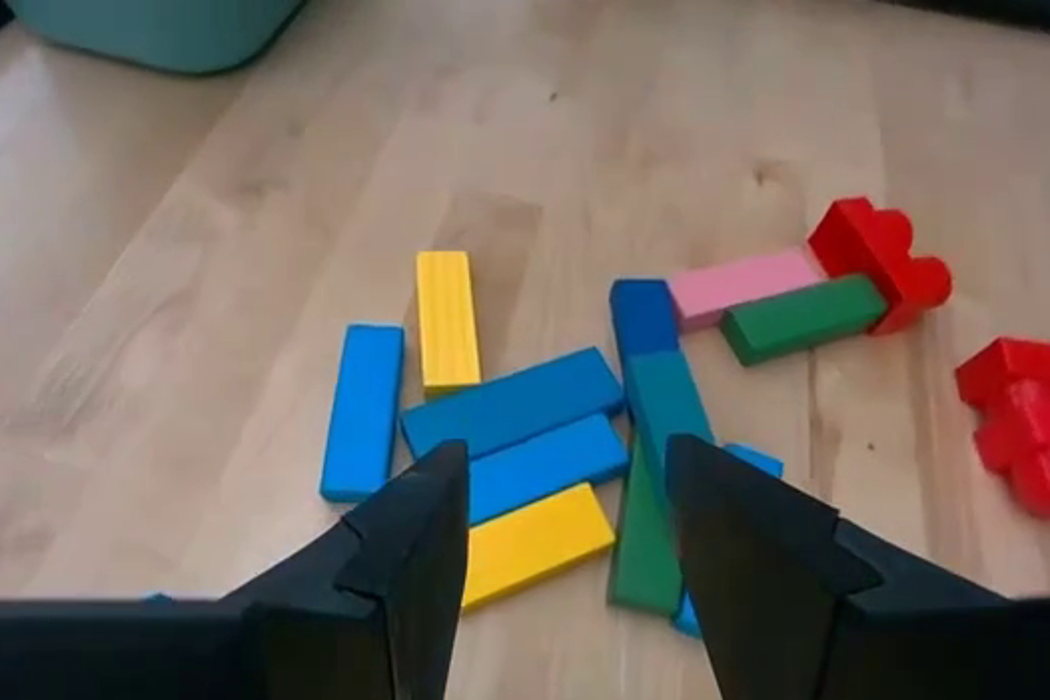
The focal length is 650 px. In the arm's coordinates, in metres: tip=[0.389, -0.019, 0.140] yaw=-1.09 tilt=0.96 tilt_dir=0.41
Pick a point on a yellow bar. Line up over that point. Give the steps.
Yellow bar: pixel (557, 531)
Where the gripper would land: (492, 649)
Offset right in the image ≈ 0.023 m
Offset up in the image ≈ 0.037 m
Image right, in the arm's axes = (cos(yaw), sin(yaw)) = (cos(-1.09), sin(-1.09)) = (0.462, -0.887)
Image up, in the arm's axes = (-sin(yaw), cos(yaw)) = (0.887, 0.462)
Move = offset right * image right + offset up * image up = 0.023 * (0.462, -0.887) + 0.037 * (0.887, 0.462) = (0.043, -0.003) m
New position = tip + move = (0.389, -0.019) + (0.043, -0.003) = (0.432, -0.022) m
Distance to move = sqrt(0.043^2 + (-0.003)^2) = 0.043 m
Lined up to begin with (within 0.02 m)? 0.043 >= 0.02, so no
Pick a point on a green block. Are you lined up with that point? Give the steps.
Green block: pixel (823, 312)
Where the gripper would land: (492, 649)
Offset right in the image ≈ 0.149 m
Offset up in the image ≈ 0.141 m
Image right, in the arm's axes = (cos(yaw), sin(yaw)) = (cos(-1.09), sin(-1.09)) = (0.462, -0.887)
Image up, in the arm's axes = (-sin(yaw), cos(yaw)) = (0.887, 0.462)
Move = offset right * image right + offset up * image up = 0.149 * (0.462, -0.887) + 0.141 * (0.887, 0.462) = (0.194, -0.067) m
New position = tip + move = (0.389, -0.019) + (0.194, -0.067) = (0.583, -0.086) m
Distance to move = sqrt(0.194^2 + (-0.067)^2) = 0.205 m
Lined up (within 0.02 m)? 0.205 >= 0.02, so no
